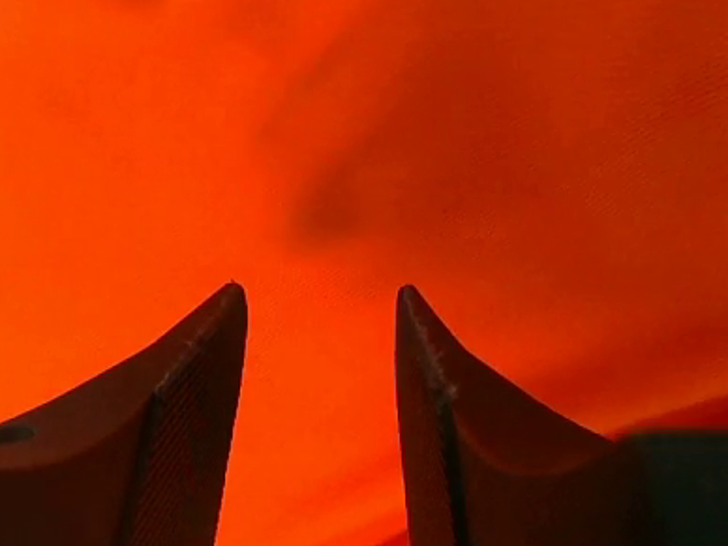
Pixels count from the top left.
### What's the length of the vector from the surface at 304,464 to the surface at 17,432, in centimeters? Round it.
15 centimeters

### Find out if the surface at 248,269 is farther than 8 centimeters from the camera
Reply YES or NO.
YES

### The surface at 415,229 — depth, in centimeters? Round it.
18 centimeters

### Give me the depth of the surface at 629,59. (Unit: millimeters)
152 millimeters

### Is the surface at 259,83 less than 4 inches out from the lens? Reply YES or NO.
NO

